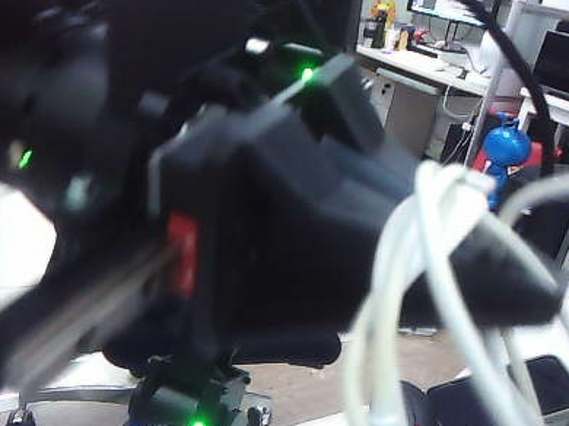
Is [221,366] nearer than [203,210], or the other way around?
[203,210]

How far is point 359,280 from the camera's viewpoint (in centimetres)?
16.2

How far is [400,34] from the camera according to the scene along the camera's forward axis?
342.9 cm

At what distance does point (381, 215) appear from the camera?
159mm

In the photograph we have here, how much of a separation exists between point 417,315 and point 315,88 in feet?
0.215

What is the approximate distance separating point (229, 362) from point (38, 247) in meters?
2.210

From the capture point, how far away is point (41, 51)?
19.0cm

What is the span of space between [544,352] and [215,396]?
1.984ft

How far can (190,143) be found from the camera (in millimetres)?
148

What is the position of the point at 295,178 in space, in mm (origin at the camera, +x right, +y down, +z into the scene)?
(3, -8, 154)

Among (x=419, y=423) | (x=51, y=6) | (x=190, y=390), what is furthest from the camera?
(x=419, y=423)

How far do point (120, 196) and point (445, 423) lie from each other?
65.0 cm

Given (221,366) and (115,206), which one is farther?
(221,366)

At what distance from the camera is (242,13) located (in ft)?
0.567

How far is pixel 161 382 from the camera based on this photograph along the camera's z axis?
489mm

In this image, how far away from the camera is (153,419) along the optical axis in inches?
19.11

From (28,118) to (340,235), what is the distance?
93 mm

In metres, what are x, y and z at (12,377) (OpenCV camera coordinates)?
(-0.053, 0.032, 0.129)

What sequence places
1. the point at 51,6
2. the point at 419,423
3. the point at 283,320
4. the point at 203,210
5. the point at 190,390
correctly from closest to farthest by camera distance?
1. the point at 203,210
2. the point at 283,320
3. the point at 51,6
4. the point at 190,390
5. the point at 419,423

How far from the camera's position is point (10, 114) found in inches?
7.29

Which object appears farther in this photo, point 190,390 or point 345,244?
point 190,390

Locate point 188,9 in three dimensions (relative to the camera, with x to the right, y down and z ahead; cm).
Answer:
(-2.2, -4.8, 15.6)
